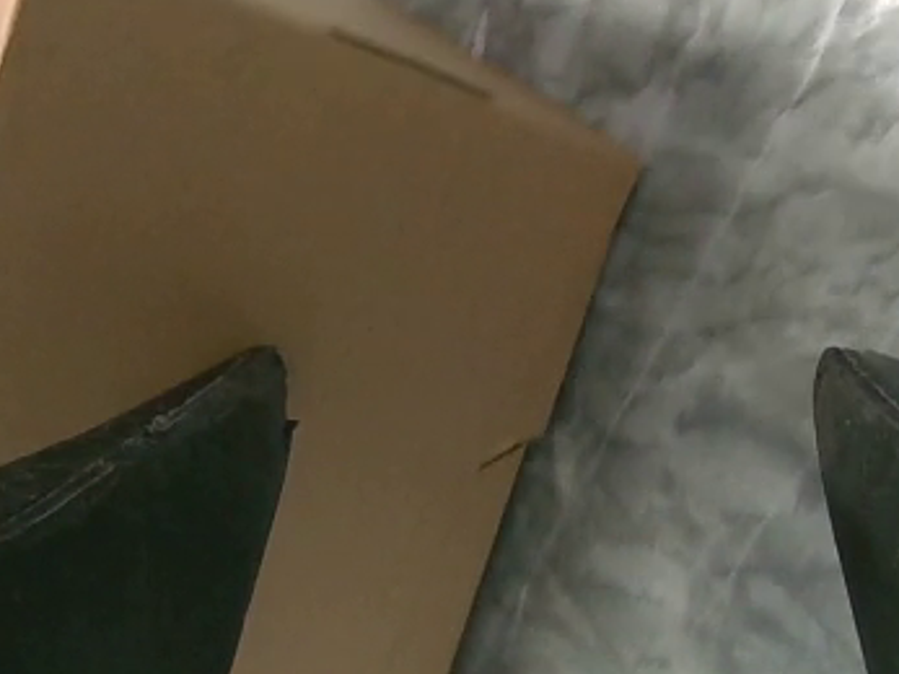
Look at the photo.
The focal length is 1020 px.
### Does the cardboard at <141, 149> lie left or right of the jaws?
Left for the cardboard at <141, 149>.

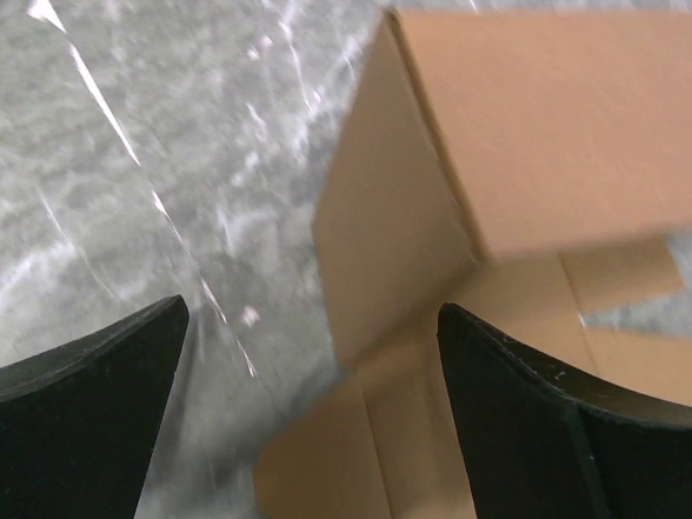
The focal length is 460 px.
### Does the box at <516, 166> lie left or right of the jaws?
Right for the box at <516, 166>.

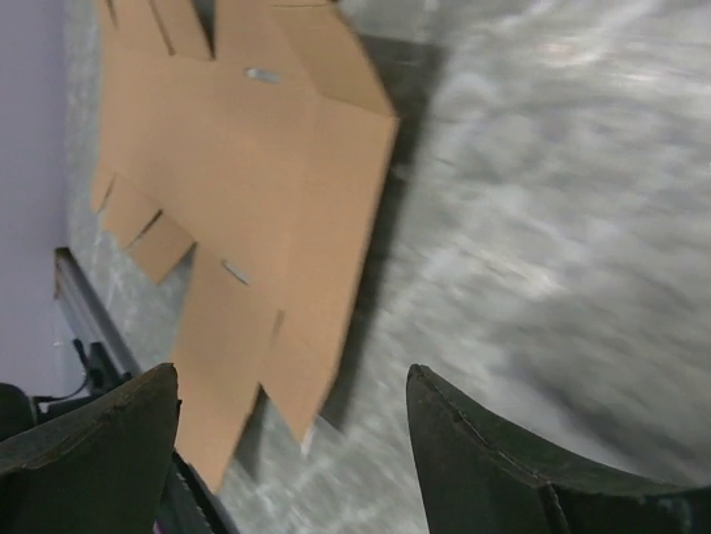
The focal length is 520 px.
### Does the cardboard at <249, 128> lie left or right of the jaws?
Left for the cardboard at <249, 128>.

